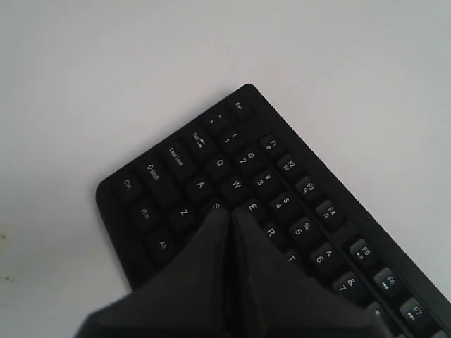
you're the gripper. is the keyboard at (237, 156) less than 20 centimetres from your fingertips? (yes/no)
Answer: Yes.
